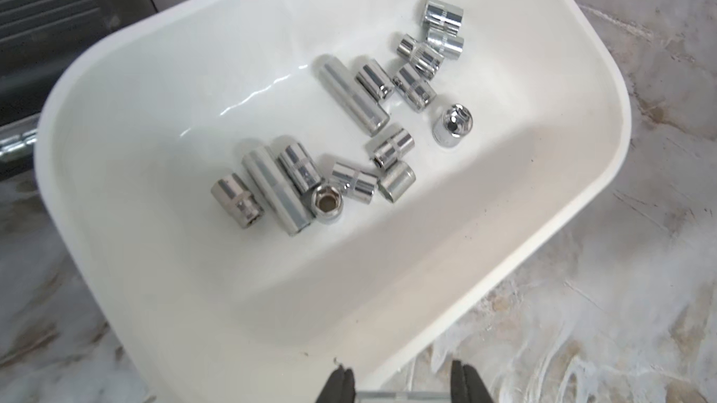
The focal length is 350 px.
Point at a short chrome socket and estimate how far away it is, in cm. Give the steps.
Position in the image: (397, 144)
Edge pixels: (374, 163), (410, 135)
Size in the image = √((410 − 374)² + (163 − 135)²) = 46 px
True size ≈ 2.7 cm
Distance = focal length × true size ÷ size in the image = 350 × 2.7 ÷ 46 = 20.5 cm
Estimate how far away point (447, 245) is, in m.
0.211
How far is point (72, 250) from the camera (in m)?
0.123
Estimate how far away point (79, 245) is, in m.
0.124
